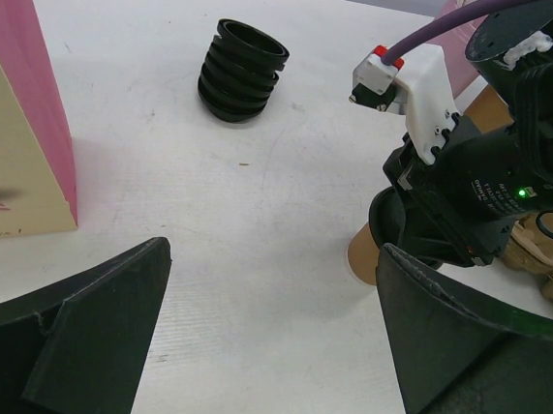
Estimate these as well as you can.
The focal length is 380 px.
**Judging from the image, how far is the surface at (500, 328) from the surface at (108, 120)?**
Around 44.9 centimetres.

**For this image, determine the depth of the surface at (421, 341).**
9.8 centimetres or so.

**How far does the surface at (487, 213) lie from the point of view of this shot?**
It's about 23.6 centimetres away.

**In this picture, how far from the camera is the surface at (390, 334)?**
It's 12.8 centimetres away.

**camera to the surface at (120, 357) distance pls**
I'd say 10.9 centimetres.

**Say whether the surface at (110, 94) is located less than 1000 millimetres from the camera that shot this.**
Yes

